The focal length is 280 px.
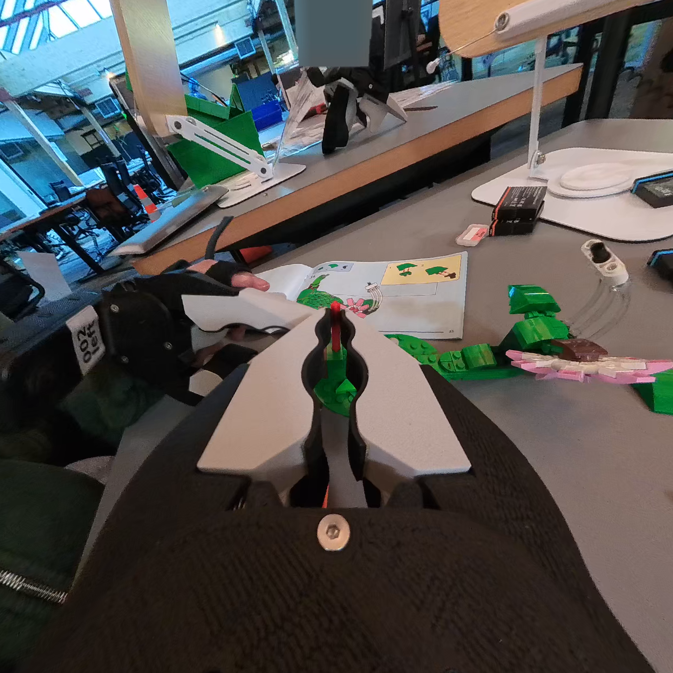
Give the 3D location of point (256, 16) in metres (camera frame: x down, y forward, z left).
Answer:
(-5.467, 4.826, 1.363)

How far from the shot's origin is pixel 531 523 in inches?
2.15

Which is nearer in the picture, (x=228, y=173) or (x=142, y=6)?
(x=142, y=6)

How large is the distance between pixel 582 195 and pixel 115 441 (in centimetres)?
56.7

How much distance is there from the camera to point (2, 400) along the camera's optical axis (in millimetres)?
125

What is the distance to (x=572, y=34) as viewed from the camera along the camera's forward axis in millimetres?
3512

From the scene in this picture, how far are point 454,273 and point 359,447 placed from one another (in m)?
0.262

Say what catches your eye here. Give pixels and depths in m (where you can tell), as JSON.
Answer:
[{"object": "green lego leaf assembly", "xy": [337, 393], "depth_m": 0.181}, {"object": "white connector", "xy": [603, 260], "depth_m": 0.152}, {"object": "open instruction booklet", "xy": [400, 291], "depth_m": 0.295}, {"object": "red axle", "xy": [335, 326]}, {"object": "pink flower", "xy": [582, 364], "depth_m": 0.137}]

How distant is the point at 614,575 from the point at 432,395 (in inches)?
4.97

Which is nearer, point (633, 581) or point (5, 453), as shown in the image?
point (633, 581)

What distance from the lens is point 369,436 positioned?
0.072 metres

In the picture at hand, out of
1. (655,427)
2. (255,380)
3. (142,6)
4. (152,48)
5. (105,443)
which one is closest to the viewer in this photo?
(255,380)

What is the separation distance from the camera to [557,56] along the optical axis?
362.3 centimetres

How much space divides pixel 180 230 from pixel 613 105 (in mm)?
2861

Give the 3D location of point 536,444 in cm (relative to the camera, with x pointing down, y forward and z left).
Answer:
(6.1, 16.1, -11.4)

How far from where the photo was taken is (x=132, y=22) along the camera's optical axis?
30.4 cm

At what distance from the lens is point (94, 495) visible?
24.2cm

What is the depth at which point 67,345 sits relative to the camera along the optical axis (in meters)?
0.162
